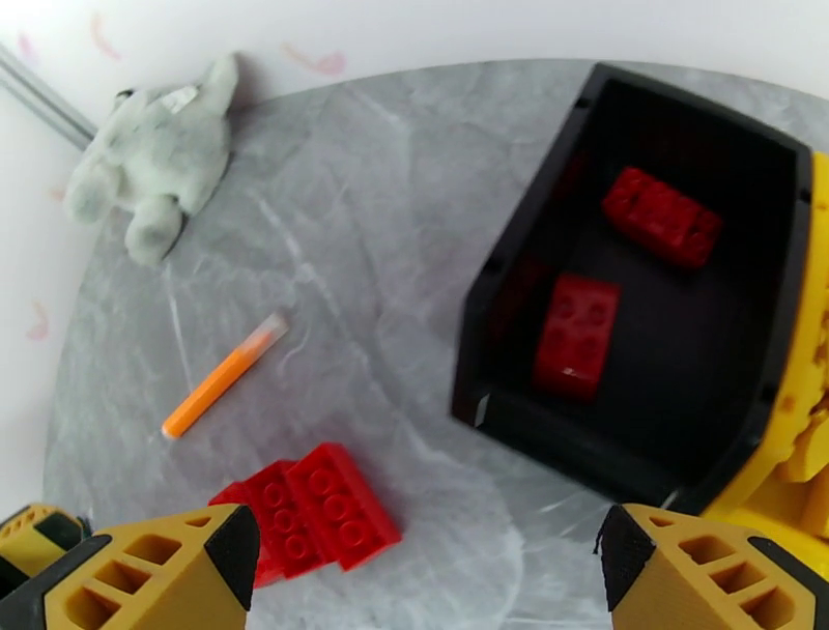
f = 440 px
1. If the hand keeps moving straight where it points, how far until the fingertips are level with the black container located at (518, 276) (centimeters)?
9.7cm
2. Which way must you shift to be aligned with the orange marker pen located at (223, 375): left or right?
left
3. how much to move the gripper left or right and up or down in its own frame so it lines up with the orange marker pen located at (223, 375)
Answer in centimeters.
13.7cm left, 7.3cm down
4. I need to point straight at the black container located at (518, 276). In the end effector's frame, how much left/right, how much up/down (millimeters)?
34mm right, 23mm up
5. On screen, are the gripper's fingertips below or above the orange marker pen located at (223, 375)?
below
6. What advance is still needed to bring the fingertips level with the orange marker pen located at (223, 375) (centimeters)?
16.5cm
